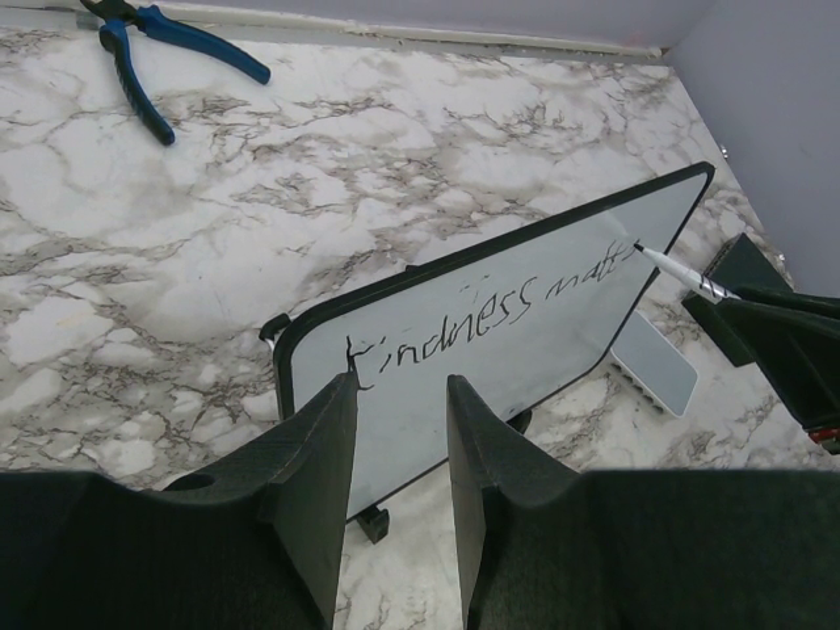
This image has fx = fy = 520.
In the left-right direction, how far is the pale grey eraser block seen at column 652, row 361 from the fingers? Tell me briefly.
Best guess: 233 mm to the right.
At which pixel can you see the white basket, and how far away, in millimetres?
I'd need a view that shows the white basket, and this one doesn't.
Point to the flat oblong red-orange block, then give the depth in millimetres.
This photo doesn't show any flat oblong red-orange block.
